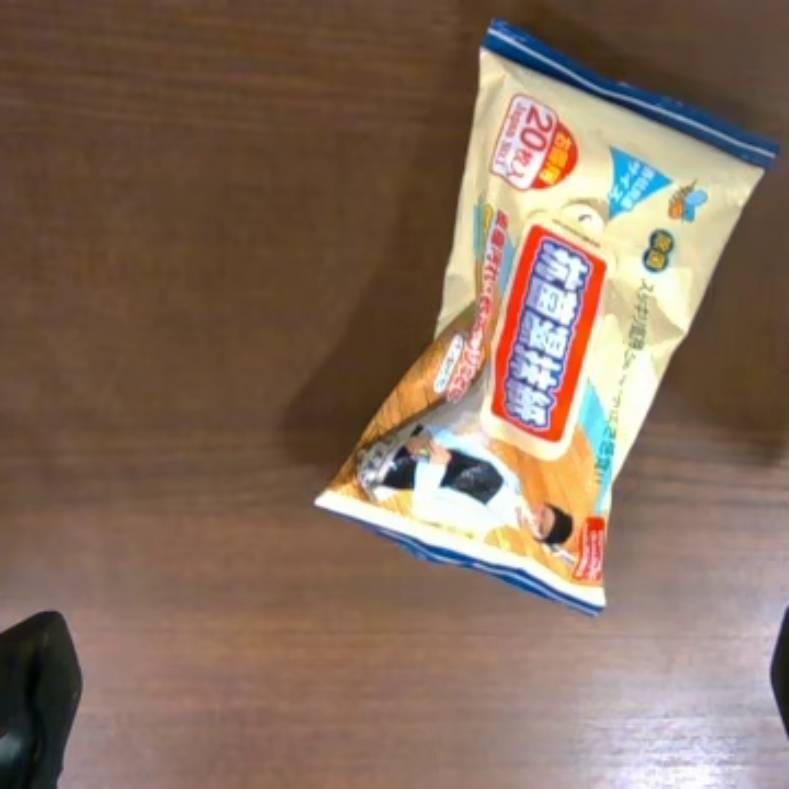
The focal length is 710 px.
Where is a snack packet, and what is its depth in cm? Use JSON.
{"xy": [612, 178], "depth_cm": 30.4}
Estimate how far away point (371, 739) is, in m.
0.345
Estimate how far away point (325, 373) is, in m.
0.326
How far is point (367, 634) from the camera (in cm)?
34.0
